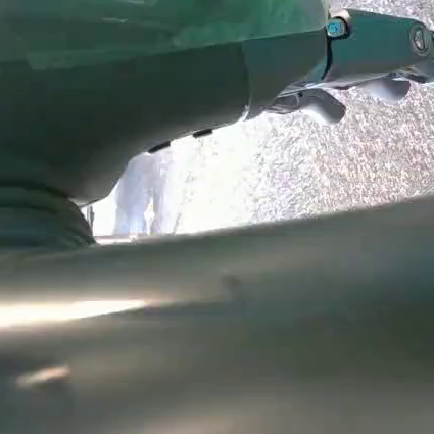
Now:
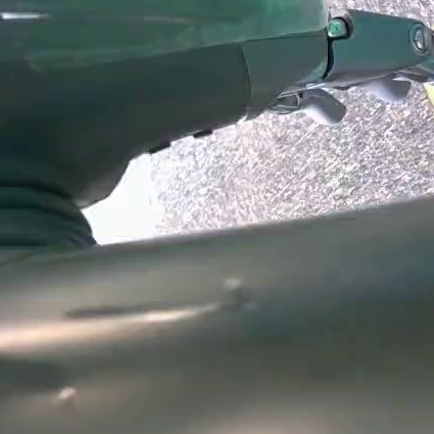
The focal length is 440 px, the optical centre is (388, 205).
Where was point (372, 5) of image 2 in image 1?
out of view
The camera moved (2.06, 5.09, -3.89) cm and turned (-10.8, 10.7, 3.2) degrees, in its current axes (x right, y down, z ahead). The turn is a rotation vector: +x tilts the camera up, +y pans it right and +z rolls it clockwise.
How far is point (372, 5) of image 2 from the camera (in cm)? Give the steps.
In image 1: out of view, so can't triangulate
Depth ~ 71.3 cm
